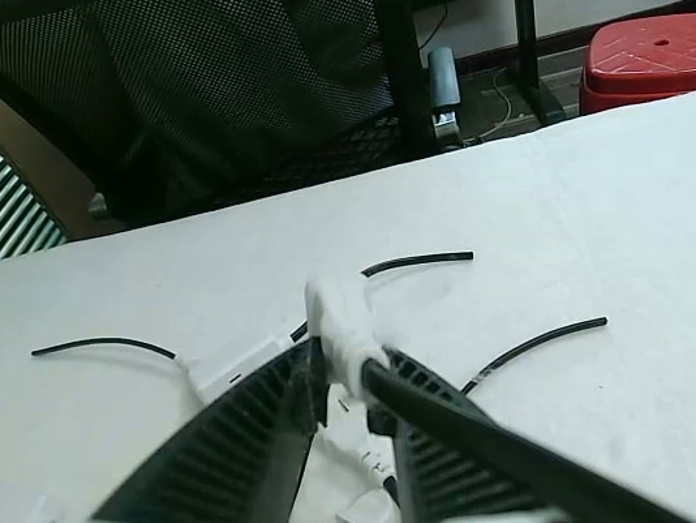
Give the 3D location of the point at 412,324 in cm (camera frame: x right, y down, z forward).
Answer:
(3.6, 3.5, 32.5)

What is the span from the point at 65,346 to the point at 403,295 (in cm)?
22.5

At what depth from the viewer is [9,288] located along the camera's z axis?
0.47 metres

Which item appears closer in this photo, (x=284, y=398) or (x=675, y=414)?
(x=284, y=398)

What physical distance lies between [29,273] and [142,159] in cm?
27.1

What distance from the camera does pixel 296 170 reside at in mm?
734

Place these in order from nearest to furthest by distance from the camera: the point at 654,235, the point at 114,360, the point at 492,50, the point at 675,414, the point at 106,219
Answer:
the point at 675,414 → the point at 654,235 → the point at 114,360 → the point at 106,219 → the point at 492,50

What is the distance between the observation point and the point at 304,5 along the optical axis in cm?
60.0

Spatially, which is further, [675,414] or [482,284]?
[482,284]

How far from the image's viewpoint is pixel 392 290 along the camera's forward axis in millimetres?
350

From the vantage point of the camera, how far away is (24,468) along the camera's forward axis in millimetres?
326

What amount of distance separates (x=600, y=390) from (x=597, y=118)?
23.9cm

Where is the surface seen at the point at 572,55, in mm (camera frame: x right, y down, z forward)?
(713, -653, 1857)

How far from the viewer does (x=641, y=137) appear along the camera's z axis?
39.3cm

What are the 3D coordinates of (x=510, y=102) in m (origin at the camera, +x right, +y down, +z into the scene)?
(0.479, -0.469, 1.730)

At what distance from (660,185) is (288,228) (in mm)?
246

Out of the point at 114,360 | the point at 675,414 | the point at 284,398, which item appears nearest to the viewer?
the point at 284,398

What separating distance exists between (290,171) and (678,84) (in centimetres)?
77.6

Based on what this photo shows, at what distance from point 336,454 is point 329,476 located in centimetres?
1.1

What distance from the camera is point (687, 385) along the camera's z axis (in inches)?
10.01

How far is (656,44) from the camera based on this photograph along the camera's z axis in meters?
1.14

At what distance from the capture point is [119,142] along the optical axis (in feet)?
2.29

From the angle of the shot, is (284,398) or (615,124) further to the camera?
(615,124)
